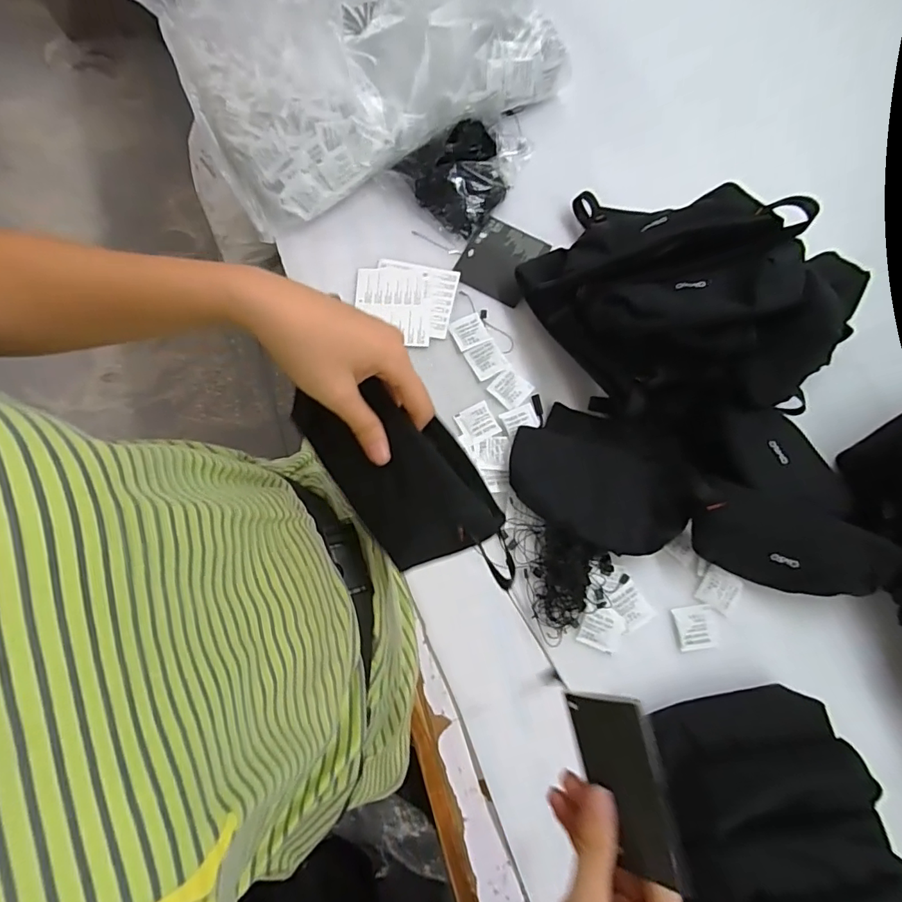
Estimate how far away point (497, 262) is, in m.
0.608
